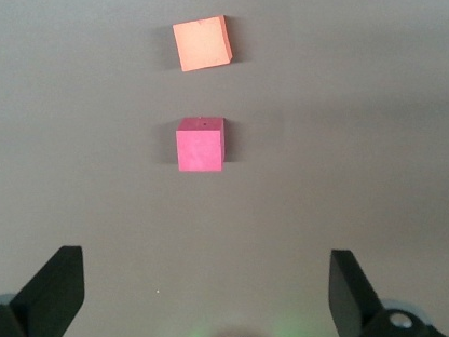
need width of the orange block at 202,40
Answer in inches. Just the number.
2.5
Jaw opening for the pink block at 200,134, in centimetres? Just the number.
6.3
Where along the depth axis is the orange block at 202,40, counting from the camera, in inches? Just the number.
20.6
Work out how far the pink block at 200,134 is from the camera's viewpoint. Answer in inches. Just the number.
22.1
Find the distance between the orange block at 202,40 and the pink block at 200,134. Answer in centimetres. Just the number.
12.5
